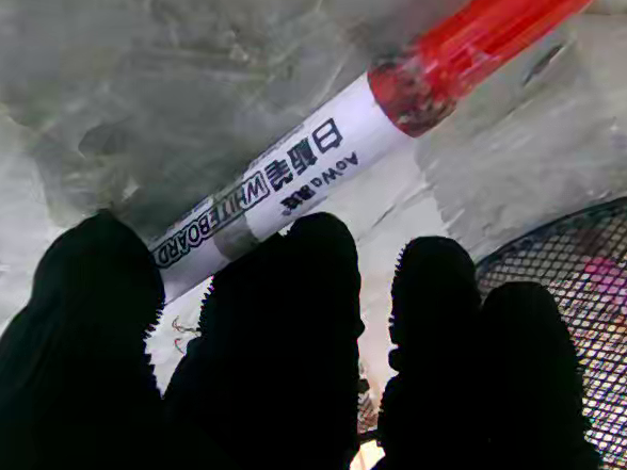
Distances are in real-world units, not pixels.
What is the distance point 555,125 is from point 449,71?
72mm

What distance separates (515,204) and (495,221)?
0.036 feet

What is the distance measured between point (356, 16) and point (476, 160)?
0.221 feet

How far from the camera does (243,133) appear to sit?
107mm

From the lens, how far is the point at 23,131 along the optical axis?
0.296ft

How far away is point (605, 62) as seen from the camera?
12.2 cm

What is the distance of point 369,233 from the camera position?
0.170 meters

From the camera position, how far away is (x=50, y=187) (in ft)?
0.345

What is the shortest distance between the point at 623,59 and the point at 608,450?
13.2 centimetres

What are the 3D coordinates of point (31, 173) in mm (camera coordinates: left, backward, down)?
(50, -100, -11)

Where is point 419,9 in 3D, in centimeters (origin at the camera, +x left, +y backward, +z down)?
(-1.6, -9.2, -3.5)

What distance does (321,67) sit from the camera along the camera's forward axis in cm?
9.8

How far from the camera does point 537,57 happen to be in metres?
0.113

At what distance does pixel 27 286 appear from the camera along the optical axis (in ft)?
0.452

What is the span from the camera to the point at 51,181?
10.4 centimetres

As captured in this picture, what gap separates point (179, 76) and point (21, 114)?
0.025m

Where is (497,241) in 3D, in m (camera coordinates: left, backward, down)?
(-0.065, -0.211, 0.002)
